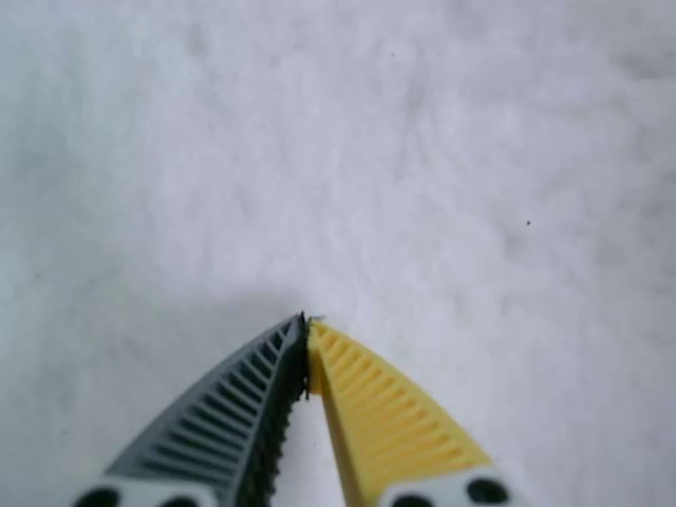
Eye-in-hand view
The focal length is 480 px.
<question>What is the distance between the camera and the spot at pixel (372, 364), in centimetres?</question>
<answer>About 10.8 cm</answer>
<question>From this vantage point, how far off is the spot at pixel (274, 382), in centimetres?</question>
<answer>About 10.2 cm</answer>
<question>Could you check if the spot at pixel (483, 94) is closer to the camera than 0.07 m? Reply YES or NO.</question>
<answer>NO</answer>
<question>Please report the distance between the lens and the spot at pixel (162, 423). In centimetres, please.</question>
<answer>About 8.9 cm</answer>
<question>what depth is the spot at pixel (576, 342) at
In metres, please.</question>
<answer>About 0.136 m</answer>
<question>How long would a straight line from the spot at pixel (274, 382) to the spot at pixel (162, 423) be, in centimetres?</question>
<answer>About 2.3 cm</answer>
